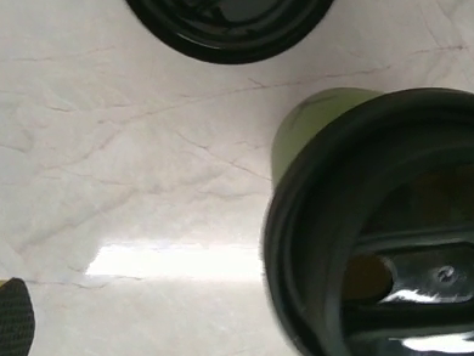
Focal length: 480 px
Which border of the image, left or right, is nearer to the takeout coffee?
Right
Which side of the image is free of the takeout coffee, right or left?
Left
